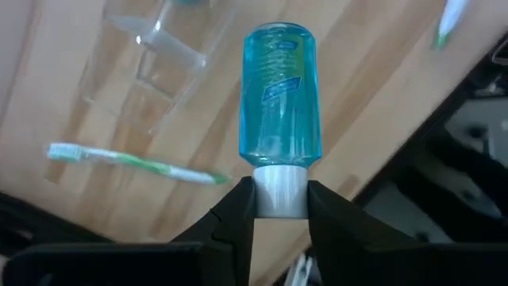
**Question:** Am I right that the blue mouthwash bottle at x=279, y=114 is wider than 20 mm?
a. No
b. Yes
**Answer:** b

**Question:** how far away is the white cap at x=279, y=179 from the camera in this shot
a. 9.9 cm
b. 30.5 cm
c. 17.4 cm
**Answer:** a

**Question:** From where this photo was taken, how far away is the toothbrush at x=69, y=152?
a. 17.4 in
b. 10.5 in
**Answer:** b

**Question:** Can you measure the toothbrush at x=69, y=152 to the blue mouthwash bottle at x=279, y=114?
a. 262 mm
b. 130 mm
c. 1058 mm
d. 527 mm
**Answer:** a

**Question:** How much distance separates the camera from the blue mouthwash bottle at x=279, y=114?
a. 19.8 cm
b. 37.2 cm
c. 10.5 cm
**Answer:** c

